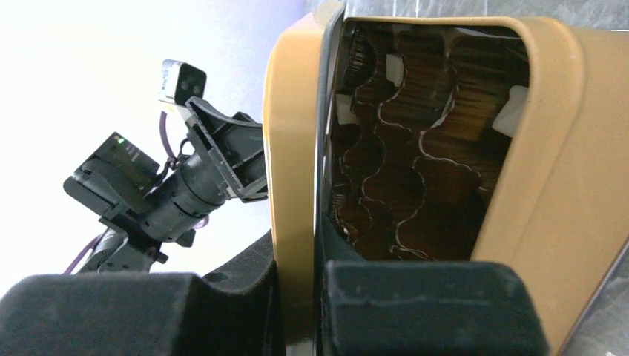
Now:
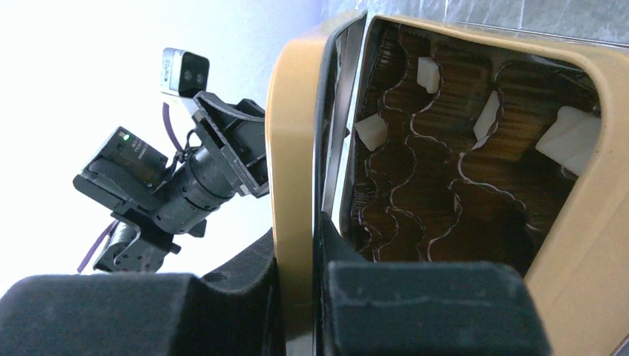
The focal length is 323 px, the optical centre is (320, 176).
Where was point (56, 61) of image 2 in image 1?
[40, 87]
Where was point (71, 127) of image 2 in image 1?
[52, 153]
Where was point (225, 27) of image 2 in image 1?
[211, 54]
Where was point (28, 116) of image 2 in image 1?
[7, 142]
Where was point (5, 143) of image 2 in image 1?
out of view
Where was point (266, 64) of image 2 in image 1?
[252, 88]
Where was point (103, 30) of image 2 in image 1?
[90, 56]
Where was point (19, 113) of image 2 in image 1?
out of view
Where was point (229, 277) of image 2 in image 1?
on the gripper
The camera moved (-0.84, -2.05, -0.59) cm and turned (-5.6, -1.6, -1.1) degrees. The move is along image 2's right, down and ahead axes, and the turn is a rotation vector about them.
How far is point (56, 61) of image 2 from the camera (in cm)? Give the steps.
In image 1: (40, 87)
Lens distortion: small
Without the rotation = (40, 87) rotated by (5.6, 1.6, 1.1) degrees = (49, 49)
Disparity in y = 49 − 61 = -12 px
Pixels from centre = 49 − 176 = -127 px
Depth = (focal length × move down − pixels from centre × move ahead) ÷ disparity = (323 × (-2.05) − (-127) × (-0.59)) ÷ (-12) = (-662.15 − 74.93) ÷ (-12) = -737.08 ÷ (-12) = 61.4 cm
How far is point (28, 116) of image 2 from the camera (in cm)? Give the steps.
In image 1: (7, 142)
Lens distortion: small
Without the rotation = (7, 142) rotated by (5.6, 1.6, 1.1) degrees = (20, 105)
Disparity in y = 105 − 116 = -11 px
Pixels from centre = 105 − 176 = -71 px
Depth = (focal length × move down − pixels from centre × move ahead) ÷ disparity = (323 × (-2.05) − (-71) × (-0.59)) ÷ (-11) = (-662.15 − 41.89) ÷ (-11) = -704.04 ÷ (-11) = 64.0 cm
